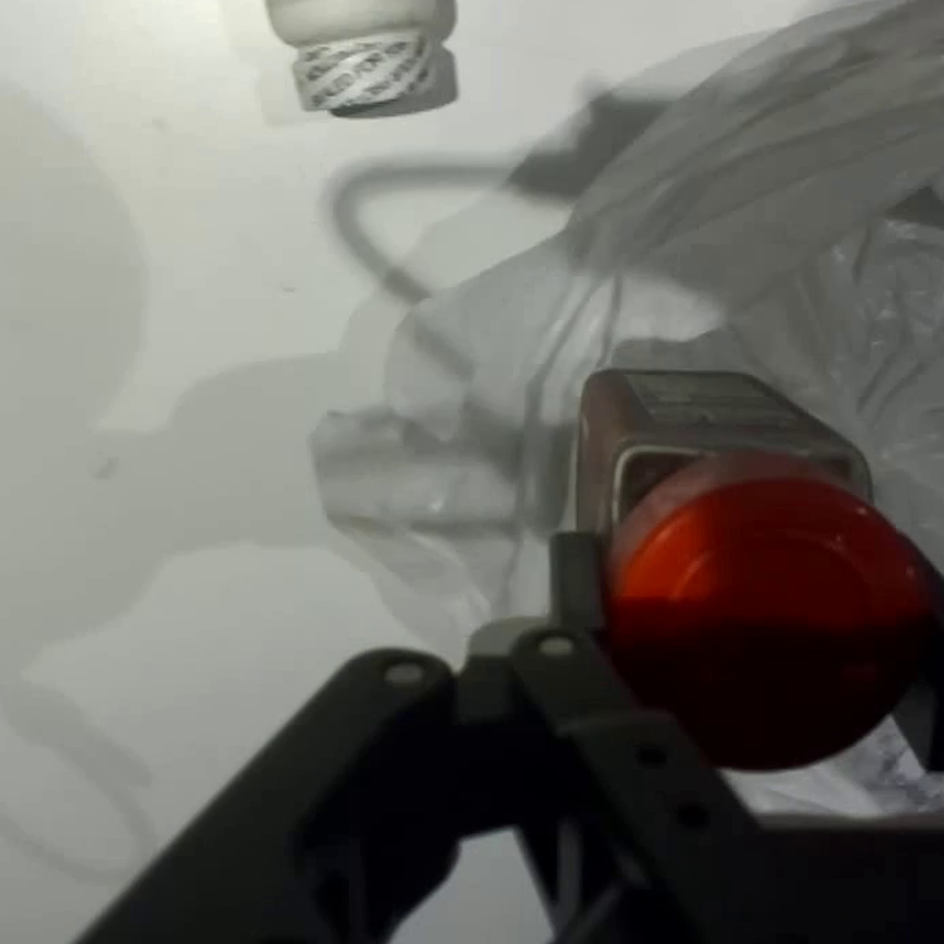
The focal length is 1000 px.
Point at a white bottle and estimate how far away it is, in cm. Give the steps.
Location: (348, 4)
Endpoints: (278, 34), (431, 34)
Size in the image = 431 − 278 = 153 px
Real size ≈ 4.2 cm
Depth = focal length × real size ÷ size in the image = 1000 × 4.2 ÷ 153 = 27.5 cm
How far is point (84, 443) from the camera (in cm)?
35.0
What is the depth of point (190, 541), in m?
0.367
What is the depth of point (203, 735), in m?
0.399
